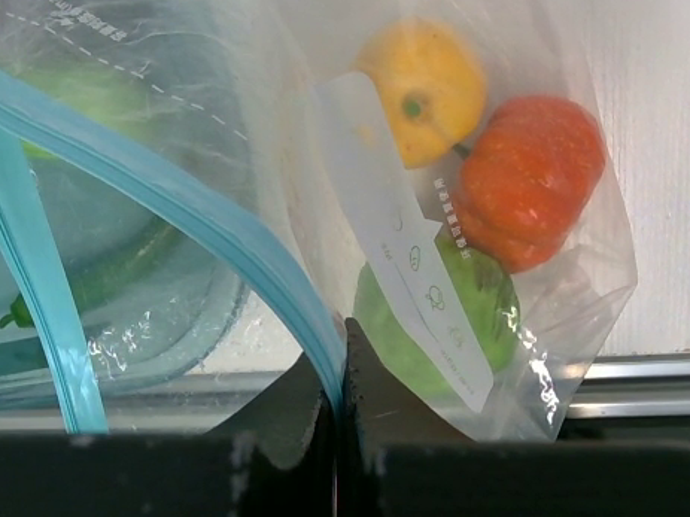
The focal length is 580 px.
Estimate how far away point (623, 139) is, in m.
0.307
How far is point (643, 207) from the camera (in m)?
0.315
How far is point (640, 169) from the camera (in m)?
0.310
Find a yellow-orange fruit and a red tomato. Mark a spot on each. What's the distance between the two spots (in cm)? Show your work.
Yellow-orange fruit: pixel (421, 91), depth ~ 29.0 cm
Red tomato: pixel (528, 181), depth ~ 27.8 cm
Offset across the image ~ 6.8 cm
Depth offset = 29.0 - 27.8 = 1.2 cm
Straight-line distance = sqrt(offset across the image**2 + depth offset**2) = sqrt(6.8**2 + 1.2**2) = 6.9 cm
